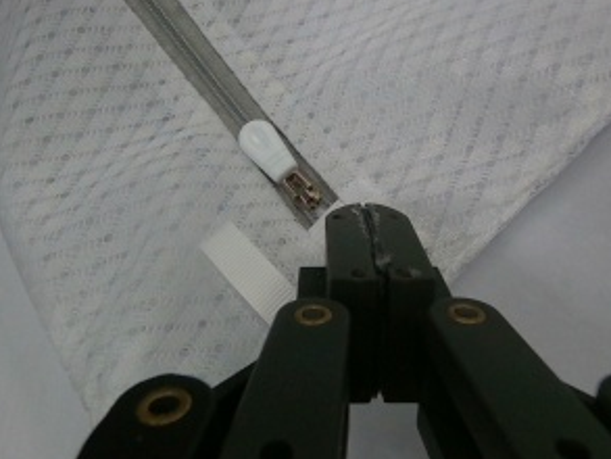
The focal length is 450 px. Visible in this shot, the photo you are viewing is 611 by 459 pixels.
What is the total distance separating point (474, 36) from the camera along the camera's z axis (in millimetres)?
129

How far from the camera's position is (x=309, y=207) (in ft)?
0.407

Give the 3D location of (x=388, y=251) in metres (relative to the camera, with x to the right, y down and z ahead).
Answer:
(0.015, 0.004, 0.079)

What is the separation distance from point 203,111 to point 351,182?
0.189 ft

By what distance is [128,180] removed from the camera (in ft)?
0.480

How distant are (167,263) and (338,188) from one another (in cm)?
5.3

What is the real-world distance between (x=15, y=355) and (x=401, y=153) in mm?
127

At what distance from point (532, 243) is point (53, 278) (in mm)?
133

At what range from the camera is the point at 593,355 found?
93mm

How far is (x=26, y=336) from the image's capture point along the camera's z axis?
0.140 m

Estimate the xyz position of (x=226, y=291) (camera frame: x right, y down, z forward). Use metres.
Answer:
(-0.021, 0.016, 0.122)

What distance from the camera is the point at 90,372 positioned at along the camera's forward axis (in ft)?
0.399

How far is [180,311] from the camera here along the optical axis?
123mm

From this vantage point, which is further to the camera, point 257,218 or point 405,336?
point 257,218

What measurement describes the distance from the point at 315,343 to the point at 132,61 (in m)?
0.138

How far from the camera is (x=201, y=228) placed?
132 millimetres

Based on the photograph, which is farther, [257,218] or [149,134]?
[149,134]

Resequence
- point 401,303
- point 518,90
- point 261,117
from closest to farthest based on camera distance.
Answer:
1. point 401,303
2. point 518,90
3. point 261,117

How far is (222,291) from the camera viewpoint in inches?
4.83

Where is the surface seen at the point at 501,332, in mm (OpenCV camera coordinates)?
(27, 14, 61)

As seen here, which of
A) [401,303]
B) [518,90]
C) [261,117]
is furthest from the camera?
[261,117]

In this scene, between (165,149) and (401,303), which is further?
(165,149)
